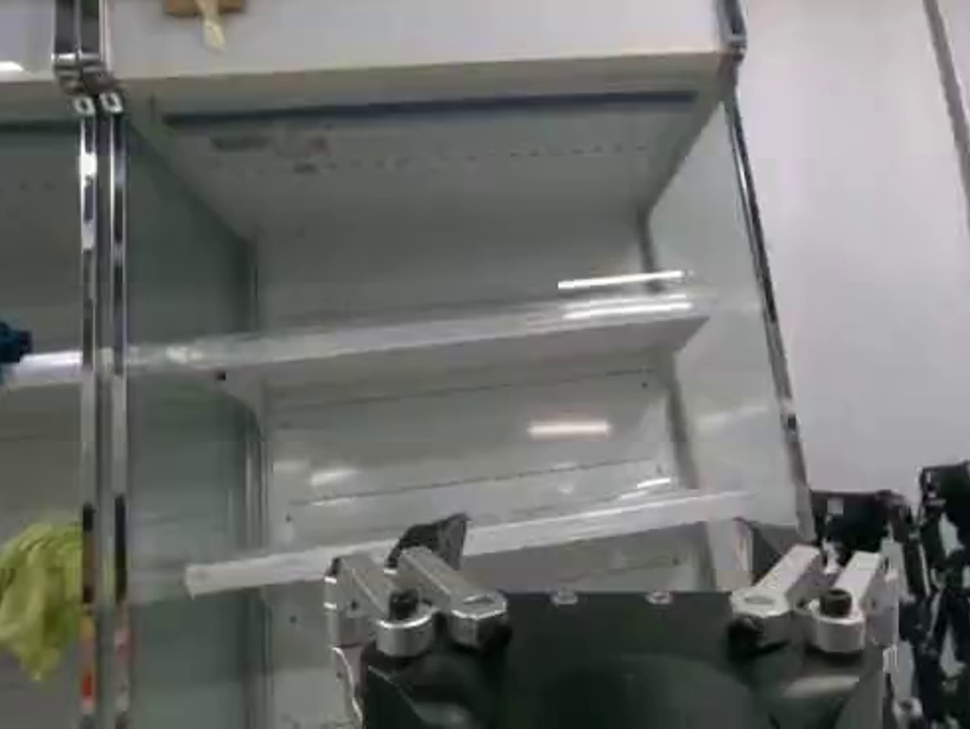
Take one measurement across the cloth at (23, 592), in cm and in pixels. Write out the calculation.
Physical size ~ 18.0 cm
Edges: (23, 533), (23, 666)
Apparent size = 666 - 533 = 133 px
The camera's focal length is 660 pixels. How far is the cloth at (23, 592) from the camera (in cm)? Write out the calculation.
Depth = focal length * physical size / apparent size = 660 * 18.0 / 133 = 89.3 cm
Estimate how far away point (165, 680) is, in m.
0.91
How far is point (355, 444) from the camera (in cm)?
138.6
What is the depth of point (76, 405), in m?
1.11
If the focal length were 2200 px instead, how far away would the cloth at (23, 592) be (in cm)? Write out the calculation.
Depth = focal length * physical size / apparent size = 2200 * 18.0 / 133 = 297.7 cm
